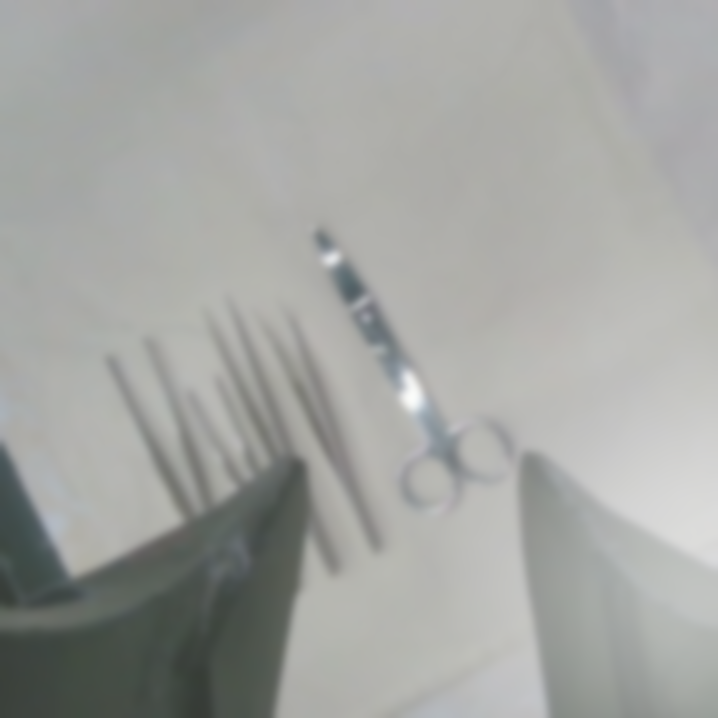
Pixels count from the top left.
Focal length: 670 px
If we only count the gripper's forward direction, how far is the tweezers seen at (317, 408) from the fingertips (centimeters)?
10.1
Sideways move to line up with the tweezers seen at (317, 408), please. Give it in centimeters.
4.6 left
